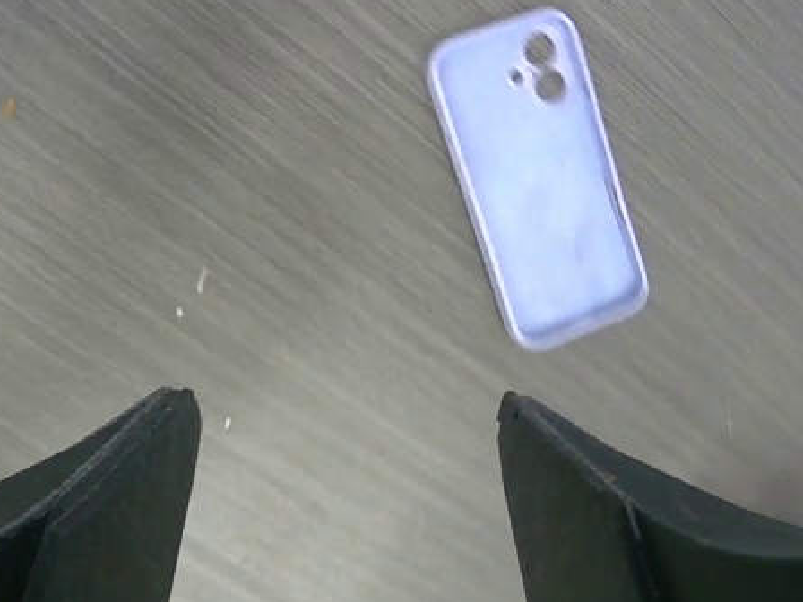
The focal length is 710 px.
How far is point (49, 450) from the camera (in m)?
0.31
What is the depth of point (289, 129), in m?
0.32
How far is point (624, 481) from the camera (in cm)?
9.6
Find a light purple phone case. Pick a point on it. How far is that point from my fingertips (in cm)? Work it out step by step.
Where the fingertips would meet: at (346, 414), depth ≈ 14.9 cm
Light purple phone case: at (538, 183), depth ≈ 34.8 cm
Ahead = object depth − fingertip depth = 34.8 − 14.9 = 19.9 cm
Right of the fingertips ≈ 9.1 cm
Down from the fingertips ≈ -9.0 cm
Total distance = √(ahead² + right² + down²) = √(19.9² + 9.1² + (-9.0)²) = 23.7 cm
